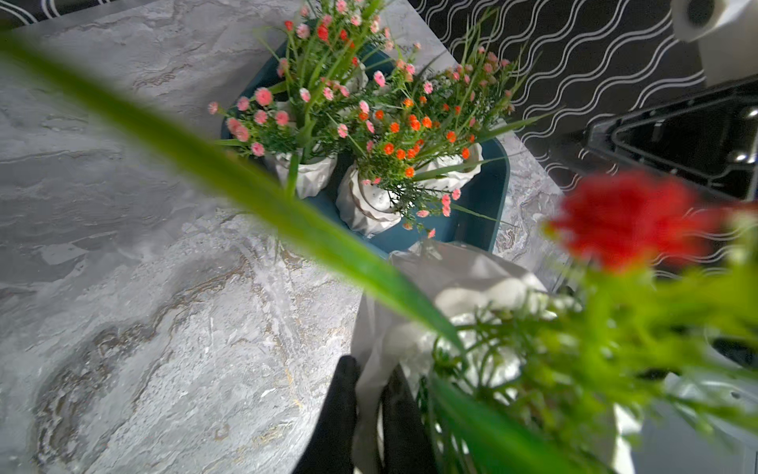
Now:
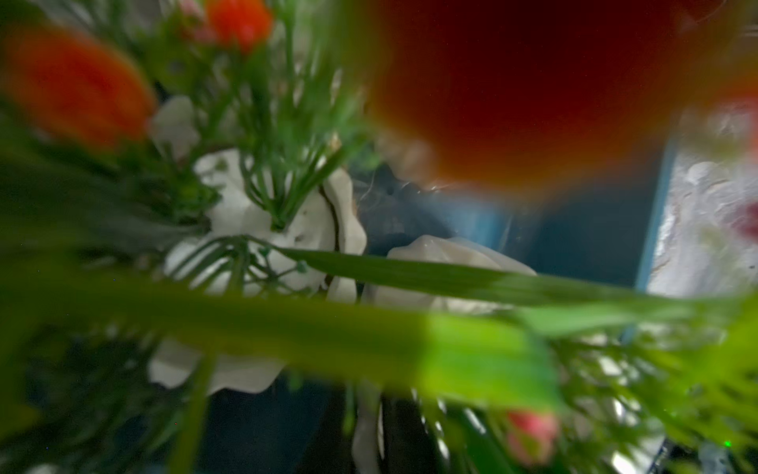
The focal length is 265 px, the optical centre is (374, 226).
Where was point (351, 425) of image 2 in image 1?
on the gripper
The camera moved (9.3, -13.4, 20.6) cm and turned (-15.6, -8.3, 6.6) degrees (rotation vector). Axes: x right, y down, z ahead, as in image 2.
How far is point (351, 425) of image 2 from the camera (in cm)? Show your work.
Match in image 1: it moves with the camera, so can't triangulate
Estimated depth ≈ 6.9 cm
